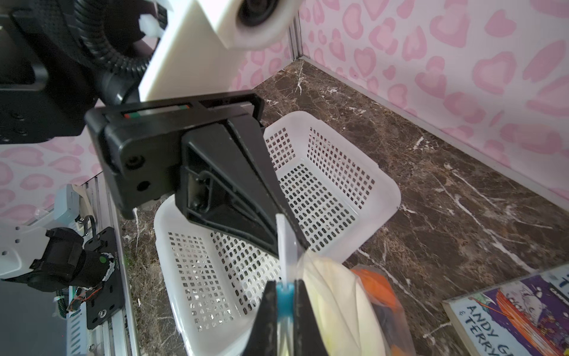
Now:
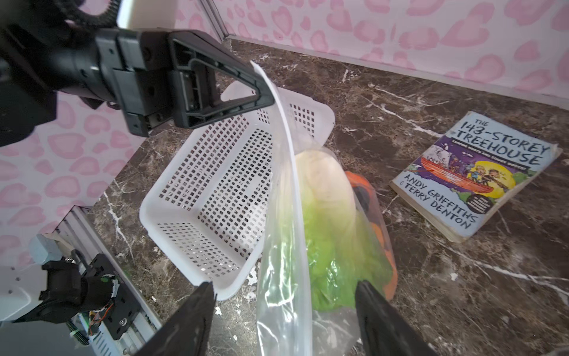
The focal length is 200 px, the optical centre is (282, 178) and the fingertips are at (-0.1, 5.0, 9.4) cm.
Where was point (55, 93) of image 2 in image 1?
[94, 100]
